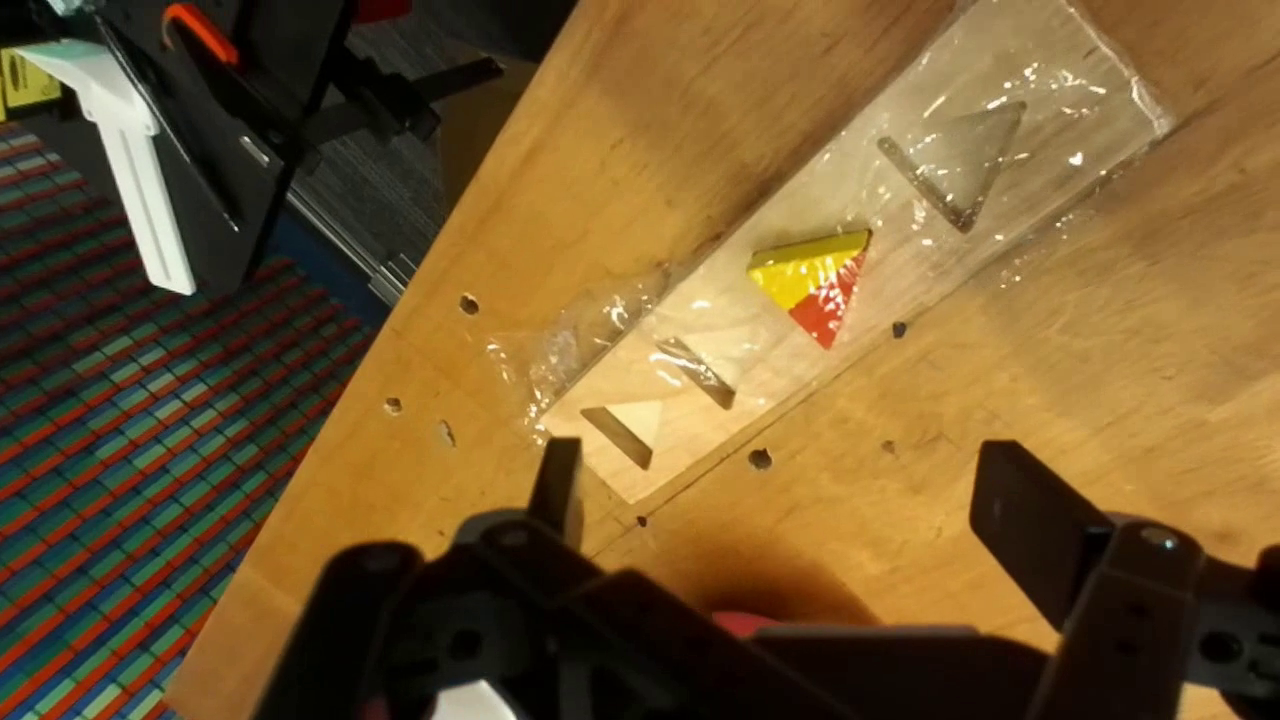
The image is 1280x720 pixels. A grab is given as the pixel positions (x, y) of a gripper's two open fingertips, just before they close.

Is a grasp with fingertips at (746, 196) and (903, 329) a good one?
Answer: No

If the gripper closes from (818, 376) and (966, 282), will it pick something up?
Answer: No

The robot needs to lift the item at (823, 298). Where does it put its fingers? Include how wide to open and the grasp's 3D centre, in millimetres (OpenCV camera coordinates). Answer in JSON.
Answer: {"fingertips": [[769, 322], [914, 220]], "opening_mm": 53, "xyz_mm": [57, -26, 215]}

